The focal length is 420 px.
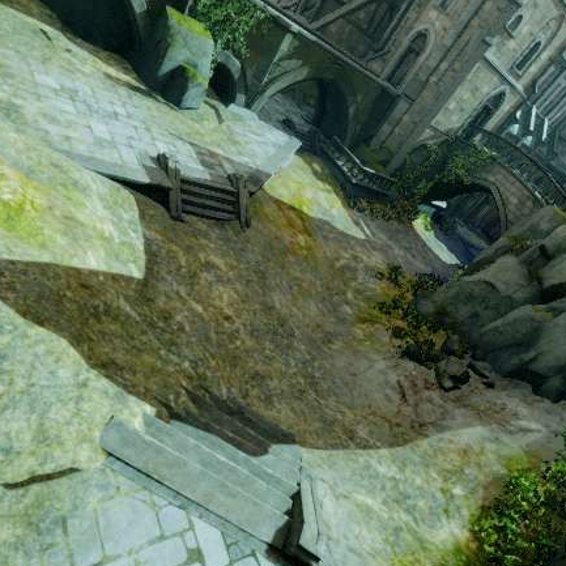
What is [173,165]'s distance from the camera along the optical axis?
48.4ft

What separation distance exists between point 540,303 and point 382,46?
25038 mm

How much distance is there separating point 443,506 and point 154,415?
25.2ft

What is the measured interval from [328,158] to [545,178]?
44.0 feet

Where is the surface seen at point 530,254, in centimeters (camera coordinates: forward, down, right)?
(2003, -129, 1169)

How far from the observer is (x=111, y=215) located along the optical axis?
38.5 feet

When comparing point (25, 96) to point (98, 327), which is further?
point (25, 96)

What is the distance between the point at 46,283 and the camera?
8050mm

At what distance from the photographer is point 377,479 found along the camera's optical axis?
10.4 m

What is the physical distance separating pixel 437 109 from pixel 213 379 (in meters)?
25.1

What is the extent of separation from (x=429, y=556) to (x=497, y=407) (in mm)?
5917

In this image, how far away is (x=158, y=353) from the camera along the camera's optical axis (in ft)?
31.0

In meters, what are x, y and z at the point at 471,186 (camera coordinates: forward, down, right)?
(31.60, -7.03, 13.89)

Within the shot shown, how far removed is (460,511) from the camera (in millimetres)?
10264

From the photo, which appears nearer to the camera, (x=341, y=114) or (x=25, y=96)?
(x=25, y=96)

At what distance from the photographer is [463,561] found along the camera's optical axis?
923cm

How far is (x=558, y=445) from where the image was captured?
1211 centimetres

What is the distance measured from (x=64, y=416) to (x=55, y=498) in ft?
3.99

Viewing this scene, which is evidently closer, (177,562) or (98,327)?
(177,562)

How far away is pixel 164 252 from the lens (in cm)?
1244

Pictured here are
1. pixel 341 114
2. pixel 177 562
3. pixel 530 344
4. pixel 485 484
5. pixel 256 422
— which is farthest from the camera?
pixel 341 114

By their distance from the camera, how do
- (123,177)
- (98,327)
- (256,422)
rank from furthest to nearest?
(123,177) > (256,422) > (98,327)

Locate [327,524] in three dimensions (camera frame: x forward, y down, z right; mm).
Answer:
(8503, 5133, 935)
